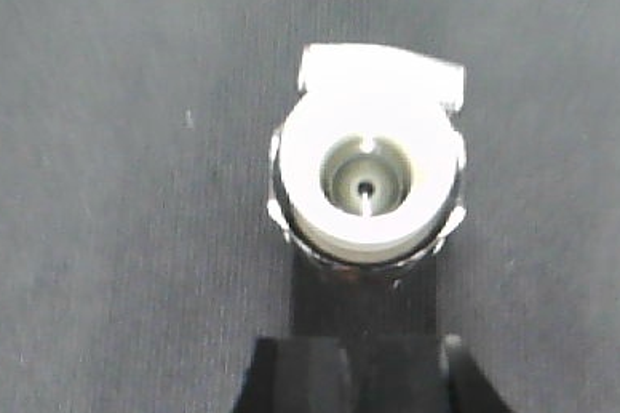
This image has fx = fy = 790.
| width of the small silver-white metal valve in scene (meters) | 0.048 |
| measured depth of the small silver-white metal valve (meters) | 0.201 |
